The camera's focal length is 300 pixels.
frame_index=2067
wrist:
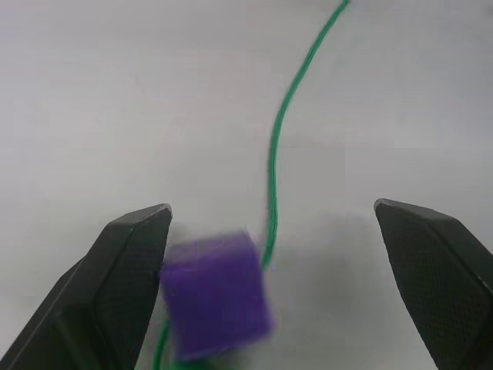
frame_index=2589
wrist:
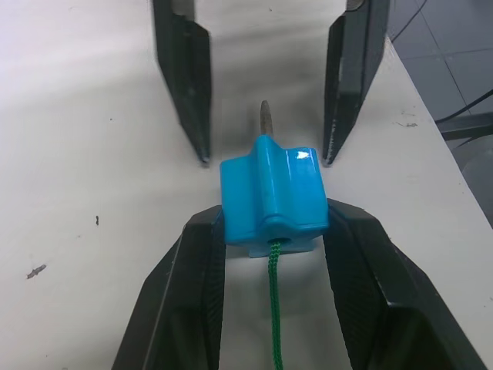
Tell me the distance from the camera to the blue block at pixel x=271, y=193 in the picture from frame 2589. 8.1 centimeters.
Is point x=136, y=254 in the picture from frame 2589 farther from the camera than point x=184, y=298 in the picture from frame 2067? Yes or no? Yes.
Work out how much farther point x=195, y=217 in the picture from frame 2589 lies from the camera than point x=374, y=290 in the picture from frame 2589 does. 2.4 centimeters.
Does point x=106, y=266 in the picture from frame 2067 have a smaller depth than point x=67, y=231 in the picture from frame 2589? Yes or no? Yes.
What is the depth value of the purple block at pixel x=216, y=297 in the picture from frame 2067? 8.3 centimeters.
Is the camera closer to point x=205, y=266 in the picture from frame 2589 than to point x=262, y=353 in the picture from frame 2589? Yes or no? Yes.
